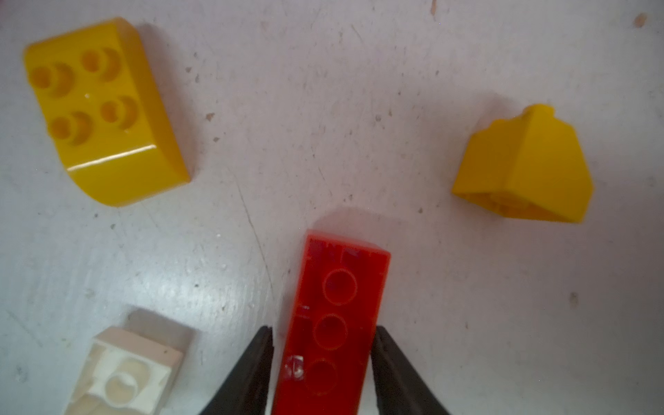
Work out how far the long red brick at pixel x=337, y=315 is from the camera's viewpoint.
It's roughly 8.6 cm from the lens.

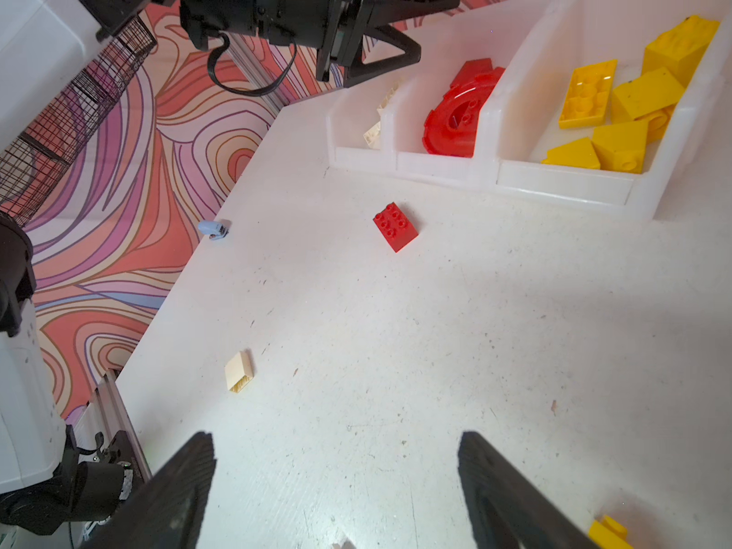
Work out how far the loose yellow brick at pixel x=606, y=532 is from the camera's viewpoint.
It's roughly 17.4 cm from the lens.

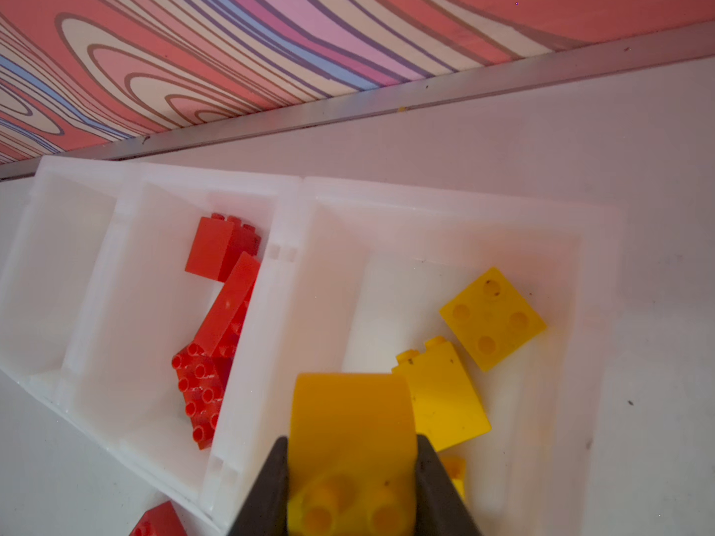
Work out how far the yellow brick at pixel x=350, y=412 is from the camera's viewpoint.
It's roughly 8.1 cm from the lens.

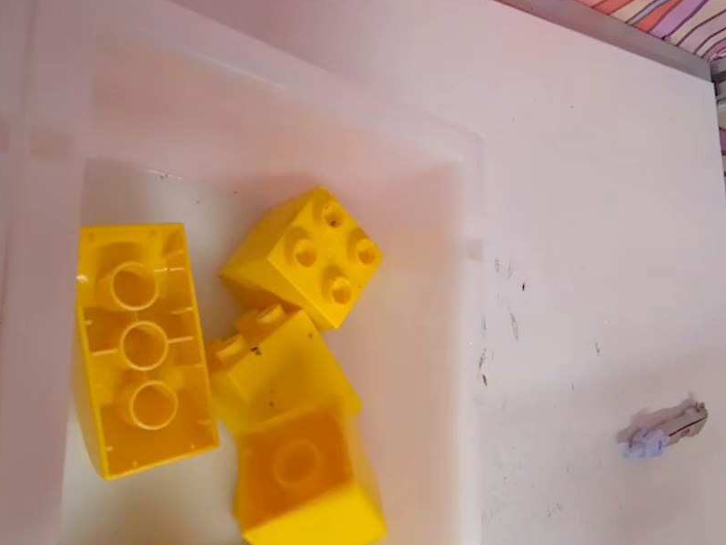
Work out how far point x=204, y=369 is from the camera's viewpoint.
It's roughly 18.8 cm from the lens.

